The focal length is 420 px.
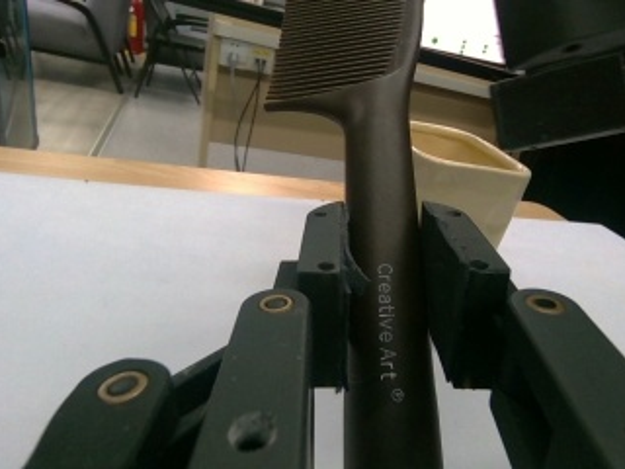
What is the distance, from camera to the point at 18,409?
0.563 ft

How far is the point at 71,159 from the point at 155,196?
0.452 ft

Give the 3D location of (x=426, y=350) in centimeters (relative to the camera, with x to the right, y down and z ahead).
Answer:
(2.3, 2.3, 8.2)

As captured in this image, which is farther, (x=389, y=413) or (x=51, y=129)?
(x=51, y=129)

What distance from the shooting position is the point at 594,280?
0.38 m

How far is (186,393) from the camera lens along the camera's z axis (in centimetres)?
6.7

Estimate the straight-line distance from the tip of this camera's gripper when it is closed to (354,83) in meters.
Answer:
0.05

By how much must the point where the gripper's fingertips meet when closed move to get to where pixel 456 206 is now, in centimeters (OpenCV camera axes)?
(6.1, -2.2, 11.4)

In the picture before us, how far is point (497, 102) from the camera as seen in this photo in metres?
0.14

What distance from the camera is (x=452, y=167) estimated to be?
0.21 meters

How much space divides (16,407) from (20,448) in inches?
0.76

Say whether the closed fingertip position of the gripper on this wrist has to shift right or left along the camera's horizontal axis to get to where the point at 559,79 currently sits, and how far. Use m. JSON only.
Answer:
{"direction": "right", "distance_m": 0.063}

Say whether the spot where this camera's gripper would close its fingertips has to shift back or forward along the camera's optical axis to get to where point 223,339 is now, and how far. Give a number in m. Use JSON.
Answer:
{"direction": "forward", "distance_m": 0.115}

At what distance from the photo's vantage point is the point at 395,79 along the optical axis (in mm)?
112

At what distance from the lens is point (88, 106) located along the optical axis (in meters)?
2.64

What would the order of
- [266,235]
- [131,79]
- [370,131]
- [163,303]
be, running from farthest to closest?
[131,79], [266,235], [163,303], [370,131]

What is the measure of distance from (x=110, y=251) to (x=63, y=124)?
2.45 m

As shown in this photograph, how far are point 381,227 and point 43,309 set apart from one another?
0.20 meters

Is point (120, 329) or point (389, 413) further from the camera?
point (120, 329)

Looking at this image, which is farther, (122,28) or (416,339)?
(122,28)

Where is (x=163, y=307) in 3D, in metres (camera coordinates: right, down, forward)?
(-0.082, 0.040, 0.238)

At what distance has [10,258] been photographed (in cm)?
24.6

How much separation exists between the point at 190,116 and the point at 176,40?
1.912 ft

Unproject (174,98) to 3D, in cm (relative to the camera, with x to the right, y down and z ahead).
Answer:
(-102.3, -101.7, 322.1)

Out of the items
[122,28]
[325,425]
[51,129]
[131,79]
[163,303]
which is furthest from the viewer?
[131,79]

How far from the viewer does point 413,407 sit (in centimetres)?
7.6
